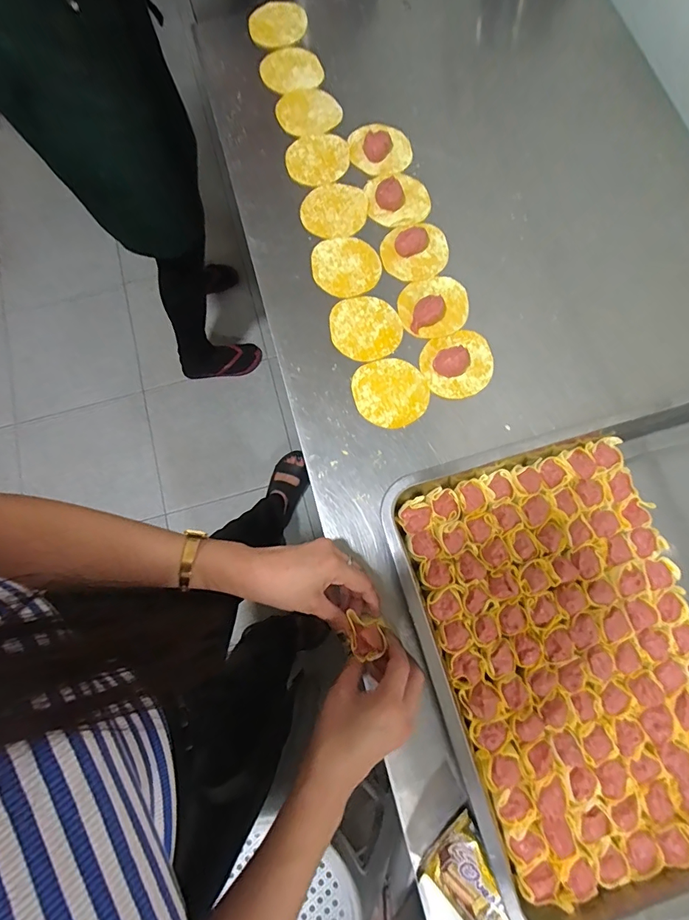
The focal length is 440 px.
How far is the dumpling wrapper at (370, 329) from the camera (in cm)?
52.6
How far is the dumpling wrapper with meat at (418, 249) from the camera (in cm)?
54.6
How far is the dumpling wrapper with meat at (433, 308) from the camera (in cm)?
52.3
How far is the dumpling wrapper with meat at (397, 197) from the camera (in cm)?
56.6
